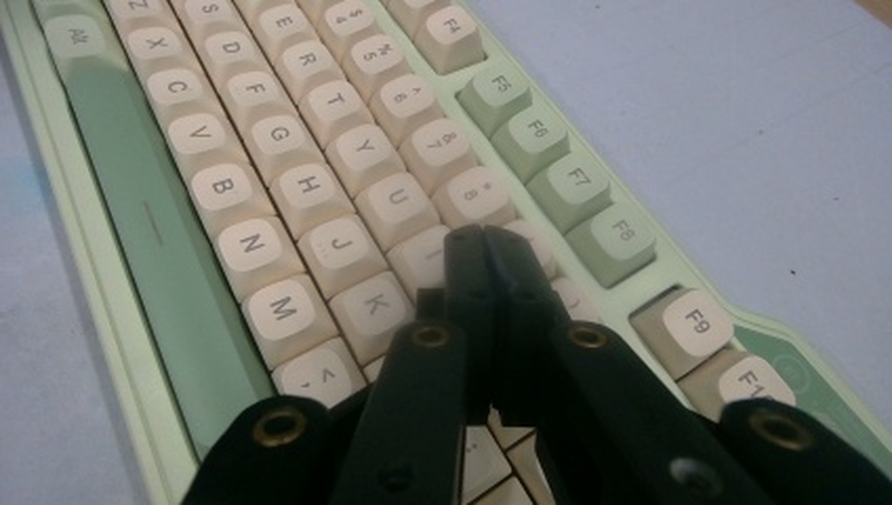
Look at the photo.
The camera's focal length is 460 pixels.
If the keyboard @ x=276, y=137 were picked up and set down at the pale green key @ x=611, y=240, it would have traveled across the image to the right.
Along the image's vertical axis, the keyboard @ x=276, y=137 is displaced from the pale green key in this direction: up.
